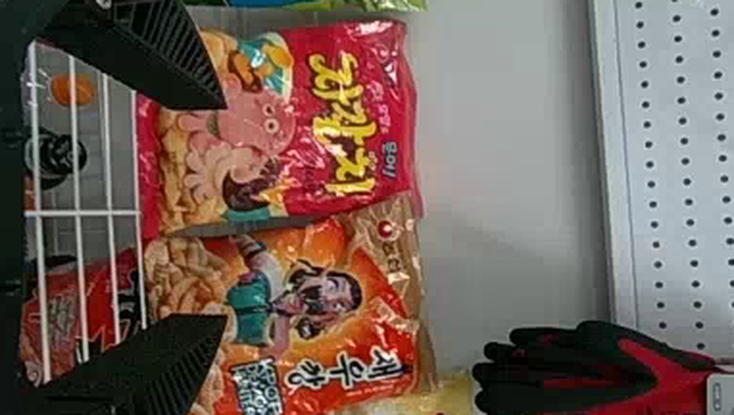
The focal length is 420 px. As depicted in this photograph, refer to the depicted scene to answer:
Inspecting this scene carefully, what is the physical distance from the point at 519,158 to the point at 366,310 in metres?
0.19

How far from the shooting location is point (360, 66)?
0.34 metres

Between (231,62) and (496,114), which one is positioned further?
(496,114)

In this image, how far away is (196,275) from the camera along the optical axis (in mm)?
310

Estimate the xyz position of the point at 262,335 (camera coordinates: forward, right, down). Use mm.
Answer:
(307, -77, 94)

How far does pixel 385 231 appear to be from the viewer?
338 mm

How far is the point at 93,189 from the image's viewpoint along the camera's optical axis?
17.64 inches

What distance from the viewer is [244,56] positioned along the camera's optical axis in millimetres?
309

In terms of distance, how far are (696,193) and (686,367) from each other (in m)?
0.14

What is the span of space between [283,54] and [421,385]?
0.29 meters

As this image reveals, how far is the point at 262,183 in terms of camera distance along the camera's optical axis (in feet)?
1.04

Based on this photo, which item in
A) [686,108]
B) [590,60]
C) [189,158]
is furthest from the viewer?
[590,60]

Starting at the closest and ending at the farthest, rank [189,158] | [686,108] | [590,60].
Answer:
[189,158] → [686,108] → [590,60]

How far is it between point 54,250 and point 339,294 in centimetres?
38.9

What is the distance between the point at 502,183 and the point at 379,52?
15.8 centimetres

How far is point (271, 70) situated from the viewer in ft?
1.03

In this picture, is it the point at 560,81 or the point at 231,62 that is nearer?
the point at 231,62

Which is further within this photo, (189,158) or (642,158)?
(642,158)

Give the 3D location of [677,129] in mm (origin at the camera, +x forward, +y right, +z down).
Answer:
(326, 247, -62)

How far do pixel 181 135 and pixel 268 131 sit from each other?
0.06 m

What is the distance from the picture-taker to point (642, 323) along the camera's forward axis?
331 mm

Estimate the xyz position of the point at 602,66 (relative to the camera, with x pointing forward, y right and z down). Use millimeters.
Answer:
(341, 195, -117)

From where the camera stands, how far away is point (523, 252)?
1.219 ft
